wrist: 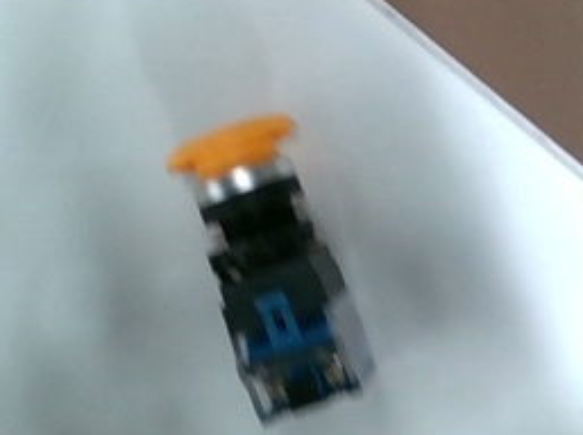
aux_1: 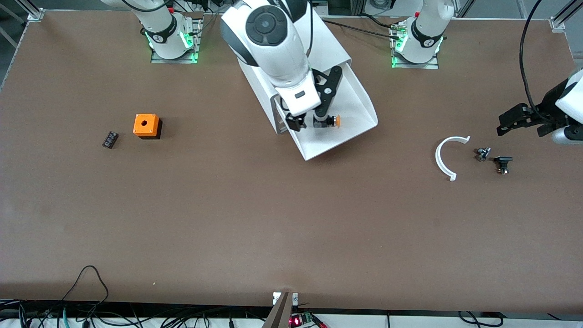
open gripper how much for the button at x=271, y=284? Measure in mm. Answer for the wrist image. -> Something like 32 mm.
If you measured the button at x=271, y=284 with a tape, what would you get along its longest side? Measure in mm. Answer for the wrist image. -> About 80 mm.
